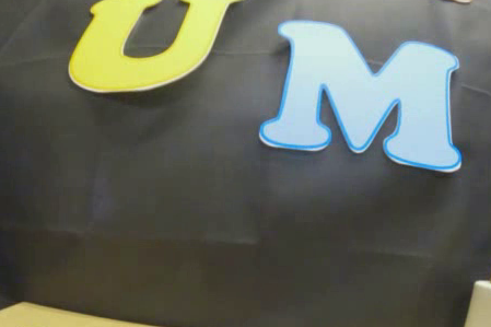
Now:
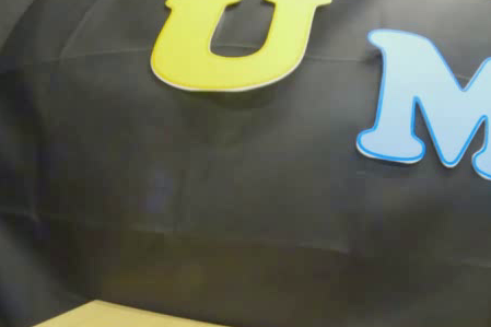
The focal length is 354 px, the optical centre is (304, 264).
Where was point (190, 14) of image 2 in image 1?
[110, 19]
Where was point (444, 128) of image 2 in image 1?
[353, 114]
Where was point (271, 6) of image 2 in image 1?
[186, 5]
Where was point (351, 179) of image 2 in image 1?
[255, 170]
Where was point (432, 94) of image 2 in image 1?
[341, 81]
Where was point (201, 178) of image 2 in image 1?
[111, 177]
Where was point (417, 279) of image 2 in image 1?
[329, 270]
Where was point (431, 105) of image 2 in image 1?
[339, 91]
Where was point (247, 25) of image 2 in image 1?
[161, 26]
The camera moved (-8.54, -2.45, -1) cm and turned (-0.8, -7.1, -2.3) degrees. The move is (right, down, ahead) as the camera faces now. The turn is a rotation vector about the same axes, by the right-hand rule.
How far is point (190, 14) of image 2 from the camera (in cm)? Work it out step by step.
In image 1: (110, 19)
Lens distortion: too large to triangulate
Depth ≈ 50.5 cm
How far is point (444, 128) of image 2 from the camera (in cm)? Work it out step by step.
In image 1: (353, 114)
Lens distortion: too large to triangulate
Depth ≈ 56.6 cm
